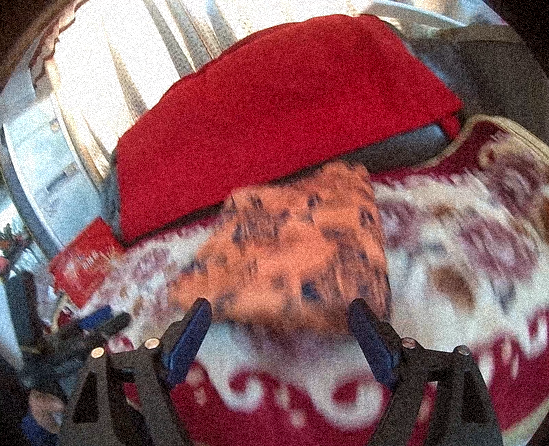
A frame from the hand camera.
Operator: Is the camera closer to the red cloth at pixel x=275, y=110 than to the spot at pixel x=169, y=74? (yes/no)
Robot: yes
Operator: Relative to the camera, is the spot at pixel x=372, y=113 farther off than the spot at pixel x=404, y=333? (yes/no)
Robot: yes
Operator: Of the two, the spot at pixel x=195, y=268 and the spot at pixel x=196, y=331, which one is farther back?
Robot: the spot at pixel x=195, y=268
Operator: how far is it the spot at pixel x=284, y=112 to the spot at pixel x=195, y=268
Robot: around 41.3 centimetres
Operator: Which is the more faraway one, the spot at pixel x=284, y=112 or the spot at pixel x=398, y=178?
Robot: the spot at pixel x=284, y=112
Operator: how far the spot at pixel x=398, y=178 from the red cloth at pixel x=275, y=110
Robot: around 32.7 centimetres
